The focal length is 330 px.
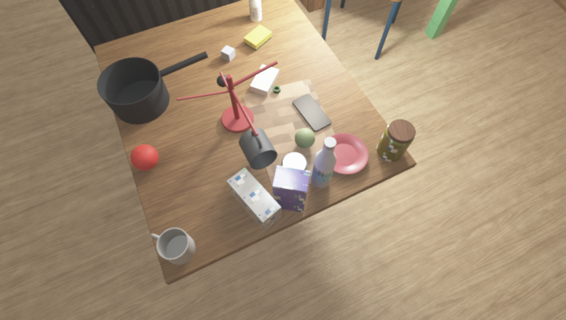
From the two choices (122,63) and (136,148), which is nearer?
(136,148)

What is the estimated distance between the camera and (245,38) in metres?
1.265

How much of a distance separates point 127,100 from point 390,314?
1.409 metres

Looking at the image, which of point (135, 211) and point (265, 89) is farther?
point (135, 211)

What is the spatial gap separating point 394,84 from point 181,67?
4.746 feet

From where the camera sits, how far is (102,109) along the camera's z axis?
1968 mm

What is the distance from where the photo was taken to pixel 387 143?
3.229 feet

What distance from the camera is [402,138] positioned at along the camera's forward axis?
94.6 centimetres

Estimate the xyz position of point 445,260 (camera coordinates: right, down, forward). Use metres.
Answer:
(0.784, 0.485, 1.575)

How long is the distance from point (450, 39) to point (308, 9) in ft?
3.314

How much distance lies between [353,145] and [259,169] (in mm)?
323

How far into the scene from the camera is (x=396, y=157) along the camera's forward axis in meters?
1.021

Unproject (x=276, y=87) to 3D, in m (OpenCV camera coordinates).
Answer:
(-0.023, -0.262, 1.182)

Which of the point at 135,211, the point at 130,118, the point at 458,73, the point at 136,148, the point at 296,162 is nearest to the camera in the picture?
the point at 296,162

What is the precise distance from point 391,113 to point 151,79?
4.501 ft

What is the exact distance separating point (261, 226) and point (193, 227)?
206mm

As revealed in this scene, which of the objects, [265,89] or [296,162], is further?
[265,89]

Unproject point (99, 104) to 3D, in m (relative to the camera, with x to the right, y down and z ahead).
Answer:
(-1.115, -0.339, 1.986)

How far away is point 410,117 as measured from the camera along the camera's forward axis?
1.953 meters

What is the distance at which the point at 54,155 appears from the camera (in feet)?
5.988

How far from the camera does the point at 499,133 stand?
1.907 m

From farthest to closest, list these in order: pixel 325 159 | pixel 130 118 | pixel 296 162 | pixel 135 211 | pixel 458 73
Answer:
pixel 458 73, pixel 135 211, pixel 130 118, pixel 296 162, pixel 325 159

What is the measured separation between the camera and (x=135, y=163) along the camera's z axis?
982 millimetres
